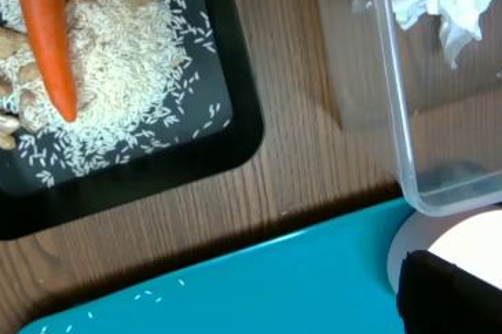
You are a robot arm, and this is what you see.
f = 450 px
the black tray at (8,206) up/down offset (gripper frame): 11cm down
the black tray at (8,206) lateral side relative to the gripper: left
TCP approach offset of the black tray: 16cm
